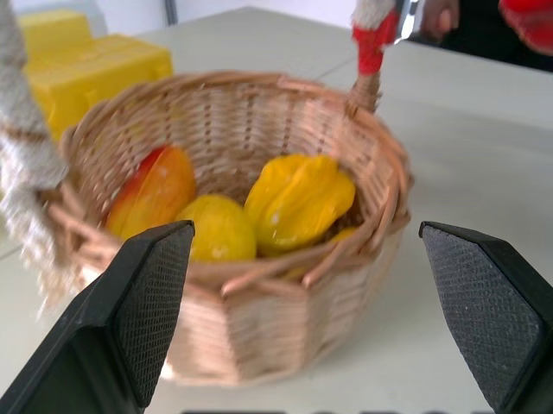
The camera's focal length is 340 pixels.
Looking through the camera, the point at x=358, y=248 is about 14.3 cm away.
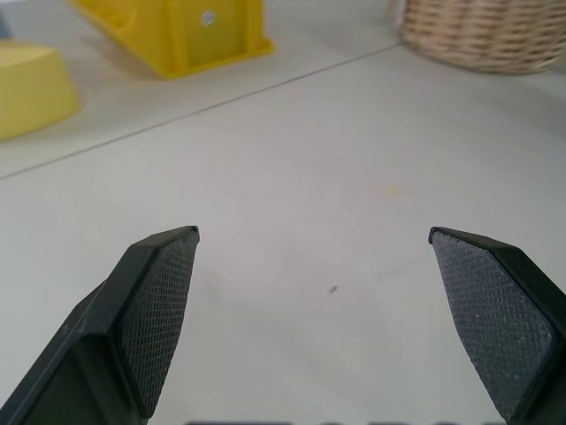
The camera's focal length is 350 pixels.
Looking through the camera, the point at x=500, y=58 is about 37.2 cm away.
